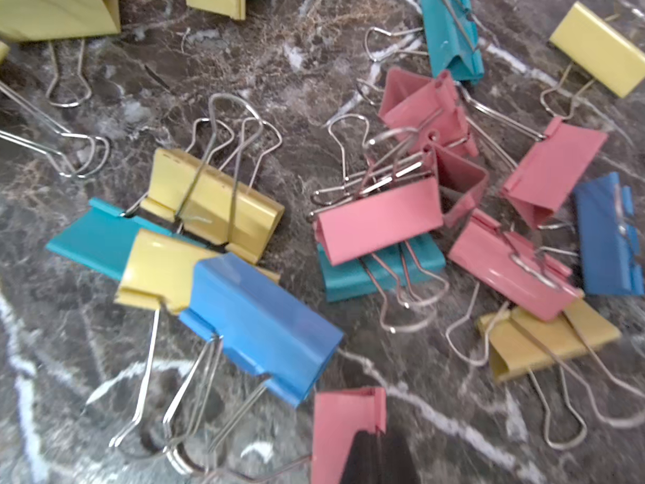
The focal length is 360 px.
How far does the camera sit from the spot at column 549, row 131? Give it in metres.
The depth is 0.162m.
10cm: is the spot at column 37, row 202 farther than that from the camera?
Yes.
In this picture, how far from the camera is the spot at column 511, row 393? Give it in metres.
Estimated at 0.146m.
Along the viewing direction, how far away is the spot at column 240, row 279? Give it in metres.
0.121m from the camera.
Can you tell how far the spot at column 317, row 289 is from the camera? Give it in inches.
6.3in from the camera.
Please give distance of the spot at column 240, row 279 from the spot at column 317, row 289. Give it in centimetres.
~4.7cm
